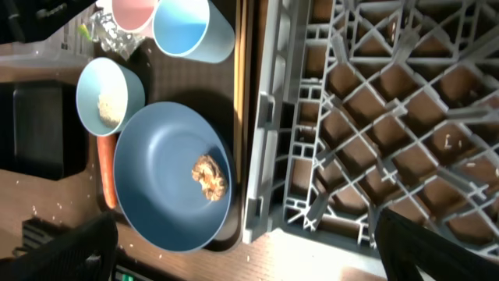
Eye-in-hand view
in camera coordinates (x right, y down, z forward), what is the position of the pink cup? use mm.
[-140, -155, 317]
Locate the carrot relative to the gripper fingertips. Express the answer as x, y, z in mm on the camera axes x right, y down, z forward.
[-232, -31, 321]
